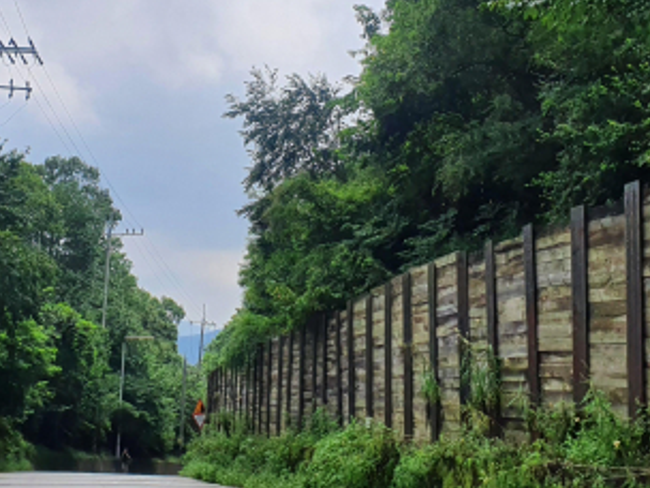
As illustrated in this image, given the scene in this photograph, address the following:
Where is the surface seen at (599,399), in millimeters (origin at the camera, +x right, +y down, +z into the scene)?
(2625, 1477, 9691)

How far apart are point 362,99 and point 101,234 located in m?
53.7

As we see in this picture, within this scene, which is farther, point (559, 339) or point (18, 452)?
point (18, 452)

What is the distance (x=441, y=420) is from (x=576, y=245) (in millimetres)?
4451

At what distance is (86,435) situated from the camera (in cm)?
6464

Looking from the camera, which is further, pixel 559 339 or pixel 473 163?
pixel 473 163

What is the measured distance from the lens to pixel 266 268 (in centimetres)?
2862

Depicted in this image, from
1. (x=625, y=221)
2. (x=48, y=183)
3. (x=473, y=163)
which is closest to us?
(x=625, y=221)

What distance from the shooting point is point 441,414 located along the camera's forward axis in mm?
14131

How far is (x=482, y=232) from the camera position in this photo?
56.5ft

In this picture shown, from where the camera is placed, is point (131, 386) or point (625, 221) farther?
point (131, 386)

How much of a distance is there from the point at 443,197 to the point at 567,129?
4991 millimetres

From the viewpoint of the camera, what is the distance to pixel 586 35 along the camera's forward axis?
13.2m

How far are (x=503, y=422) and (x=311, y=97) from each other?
19.1 metres

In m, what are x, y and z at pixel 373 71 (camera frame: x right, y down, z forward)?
(0.94, -3.37, 19.34)

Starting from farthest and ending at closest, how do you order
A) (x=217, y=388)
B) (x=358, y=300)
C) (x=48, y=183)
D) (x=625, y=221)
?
(x=48, y=183) → (x=217, y=388) → (x=358, y=300) → (x=625, y=221)

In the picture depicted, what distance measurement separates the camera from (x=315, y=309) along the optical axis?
2228 cm

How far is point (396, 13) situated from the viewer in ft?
68.8

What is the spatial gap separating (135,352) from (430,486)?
2368 inches

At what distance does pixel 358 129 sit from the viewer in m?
20.5

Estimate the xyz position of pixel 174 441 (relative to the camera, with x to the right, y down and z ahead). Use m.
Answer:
(-11.61, 15.16, 76.74)

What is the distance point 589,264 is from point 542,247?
1105 millimetres

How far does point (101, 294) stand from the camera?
68.5 m
